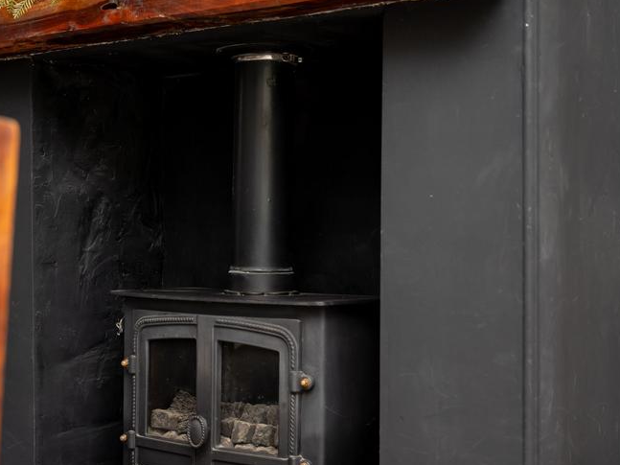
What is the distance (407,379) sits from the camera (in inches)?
95.8

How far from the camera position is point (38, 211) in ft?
10.4

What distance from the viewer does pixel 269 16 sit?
255cm

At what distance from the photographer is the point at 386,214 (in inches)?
97.2

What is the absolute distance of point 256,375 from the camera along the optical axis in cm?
293

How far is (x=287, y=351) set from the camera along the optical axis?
2.68 meters

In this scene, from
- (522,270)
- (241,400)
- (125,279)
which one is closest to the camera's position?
(522,270)

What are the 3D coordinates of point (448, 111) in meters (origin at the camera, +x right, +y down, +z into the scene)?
(0.31, -0.27, 2.38)

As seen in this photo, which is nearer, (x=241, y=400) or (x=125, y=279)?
(x=241, y=400)

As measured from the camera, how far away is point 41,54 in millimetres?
3109

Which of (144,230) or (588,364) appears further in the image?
(144,230)

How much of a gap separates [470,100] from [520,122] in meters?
0.13

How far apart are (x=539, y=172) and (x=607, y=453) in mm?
785

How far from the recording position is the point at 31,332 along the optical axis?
124 inches

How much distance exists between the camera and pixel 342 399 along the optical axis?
107 inches

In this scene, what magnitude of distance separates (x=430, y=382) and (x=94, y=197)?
143cm

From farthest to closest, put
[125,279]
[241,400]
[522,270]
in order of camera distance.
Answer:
1. [125,279]
2. [241,400]
3. [522,270]

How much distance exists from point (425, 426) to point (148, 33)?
4.16 ft

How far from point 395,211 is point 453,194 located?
0.15 metres

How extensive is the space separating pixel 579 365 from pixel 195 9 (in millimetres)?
1252

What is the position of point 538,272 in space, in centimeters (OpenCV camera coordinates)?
(49, 9, 228)

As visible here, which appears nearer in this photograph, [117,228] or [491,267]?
[491,267]

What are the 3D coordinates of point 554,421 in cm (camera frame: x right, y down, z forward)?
(54, 42, 234)
